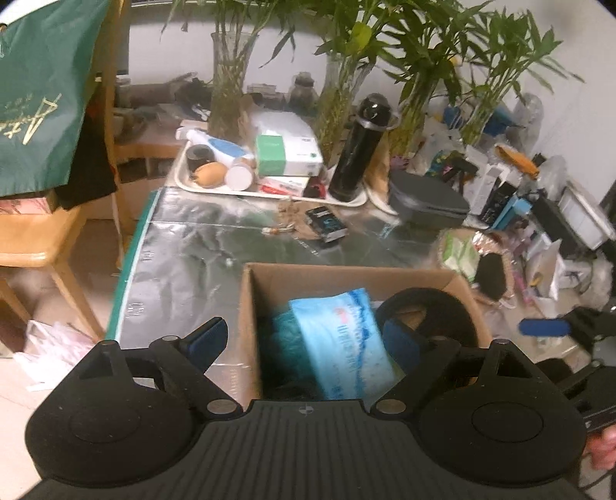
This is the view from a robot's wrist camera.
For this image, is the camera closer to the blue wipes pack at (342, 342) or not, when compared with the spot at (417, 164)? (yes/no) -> yes
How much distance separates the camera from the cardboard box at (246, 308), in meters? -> 0.228 meters
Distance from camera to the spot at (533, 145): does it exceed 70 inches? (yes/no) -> no
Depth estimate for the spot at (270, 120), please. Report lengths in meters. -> 0.634 meters
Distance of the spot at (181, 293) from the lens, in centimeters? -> 39.5 centimeters
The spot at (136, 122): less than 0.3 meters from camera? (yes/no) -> no
